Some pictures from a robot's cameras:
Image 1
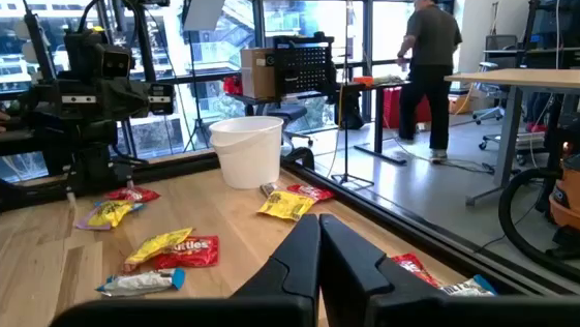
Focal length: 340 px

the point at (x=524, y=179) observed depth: 199 cm
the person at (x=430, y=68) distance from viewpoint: 306 cm
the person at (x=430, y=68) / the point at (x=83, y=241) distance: 318 cm
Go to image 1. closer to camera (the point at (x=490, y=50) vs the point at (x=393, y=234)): the point at (x=393, y=234)
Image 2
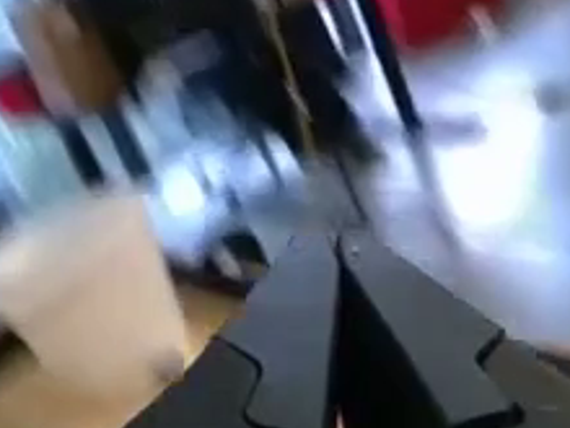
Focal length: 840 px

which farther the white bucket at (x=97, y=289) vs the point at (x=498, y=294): the point at (x=498, y=294)
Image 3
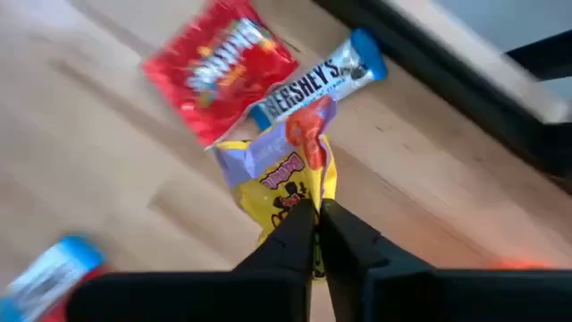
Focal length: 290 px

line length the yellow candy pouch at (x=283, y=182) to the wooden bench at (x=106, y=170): 17 cm
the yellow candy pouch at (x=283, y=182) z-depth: 11 cm
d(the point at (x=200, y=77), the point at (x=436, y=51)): 15 cm
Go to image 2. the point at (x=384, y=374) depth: 8 cm
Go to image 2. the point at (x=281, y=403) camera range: 6 cm
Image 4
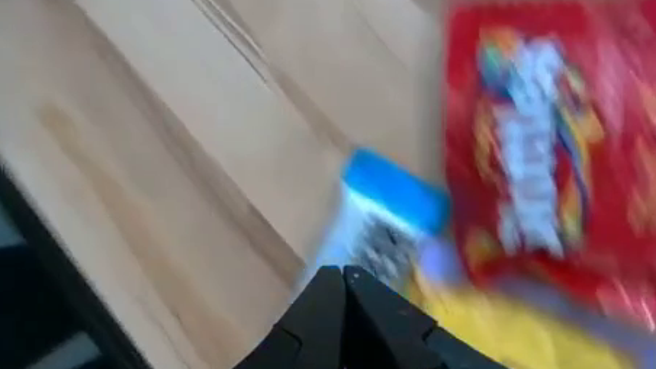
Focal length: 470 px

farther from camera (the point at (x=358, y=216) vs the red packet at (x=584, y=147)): the point at (x=358, y=216)
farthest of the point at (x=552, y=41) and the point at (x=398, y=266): the point at (x=398, y=266)
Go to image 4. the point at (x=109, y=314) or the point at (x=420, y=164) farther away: the point at (x=109, y=314)
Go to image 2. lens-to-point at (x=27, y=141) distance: 379 cm
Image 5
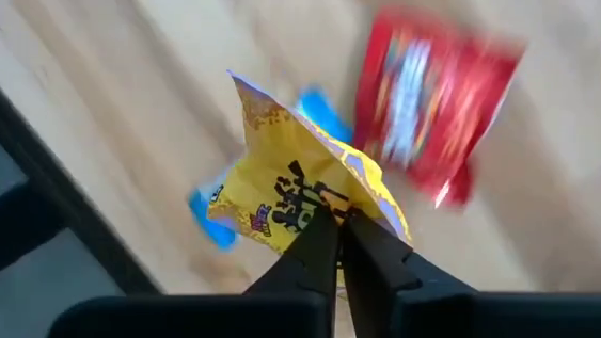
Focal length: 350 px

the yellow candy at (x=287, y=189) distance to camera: 11 cm
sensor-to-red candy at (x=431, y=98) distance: 16 cm
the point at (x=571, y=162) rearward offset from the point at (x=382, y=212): 8 cm
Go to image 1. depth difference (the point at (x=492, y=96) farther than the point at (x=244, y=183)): 406 cm
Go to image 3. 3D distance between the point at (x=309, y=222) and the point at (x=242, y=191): 4 cm
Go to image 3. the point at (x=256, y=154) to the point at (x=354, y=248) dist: 6 cm
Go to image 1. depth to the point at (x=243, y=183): 64 cm
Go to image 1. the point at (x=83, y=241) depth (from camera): 49 cm
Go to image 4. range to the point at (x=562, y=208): 12 cm
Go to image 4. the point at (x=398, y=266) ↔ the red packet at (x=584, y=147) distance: 6 cm
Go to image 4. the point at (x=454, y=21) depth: 14 cm
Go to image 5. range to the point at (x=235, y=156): 19 cm
